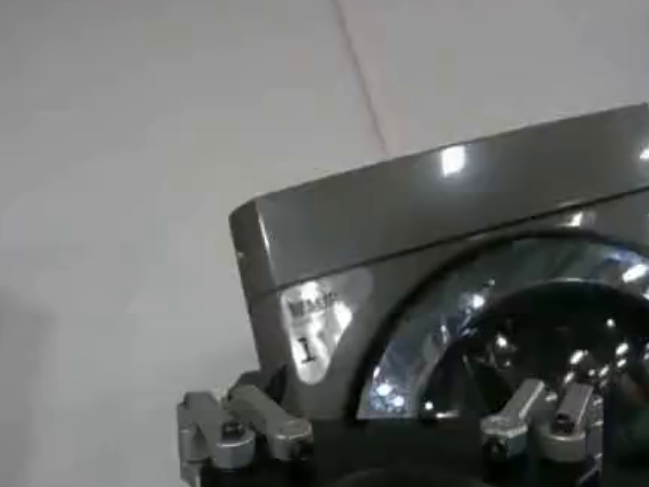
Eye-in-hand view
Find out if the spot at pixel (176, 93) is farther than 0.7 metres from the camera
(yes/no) Yes
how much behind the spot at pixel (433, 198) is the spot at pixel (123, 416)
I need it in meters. ~0.58 metres
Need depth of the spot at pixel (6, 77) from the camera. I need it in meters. ~1.62 metres
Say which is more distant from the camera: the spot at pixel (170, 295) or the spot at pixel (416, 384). The spot at pixel (170, 295)
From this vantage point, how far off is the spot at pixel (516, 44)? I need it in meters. ~1.66 metres
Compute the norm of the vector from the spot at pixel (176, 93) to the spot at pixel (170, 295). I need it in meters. ~0.65 metres
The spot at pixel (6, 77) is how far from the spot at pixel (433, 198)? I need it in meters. ~1.54 metres
